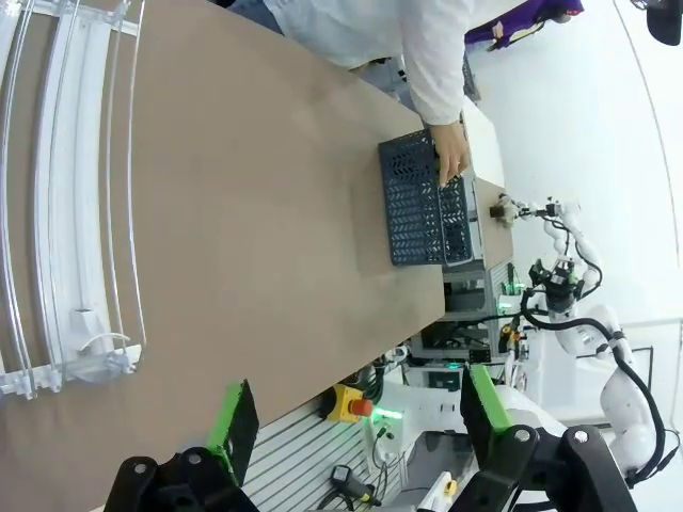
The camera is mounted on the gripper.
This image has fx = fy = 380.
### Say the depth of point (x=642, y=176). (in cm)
307.8 centimeters or so.

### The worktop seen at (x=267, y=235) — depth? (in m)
Around 0.523 meters.

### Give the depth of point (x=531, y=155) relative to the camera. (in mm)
Somewhere near 3746 millimeters.

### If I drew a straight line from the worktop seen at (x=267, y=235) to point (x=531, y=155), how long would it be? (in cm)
It comes to 404.9 centimeters.

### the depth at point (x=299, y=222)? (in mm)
It's 582 millimeters away.

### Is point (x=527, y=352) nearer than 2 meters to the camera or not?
No

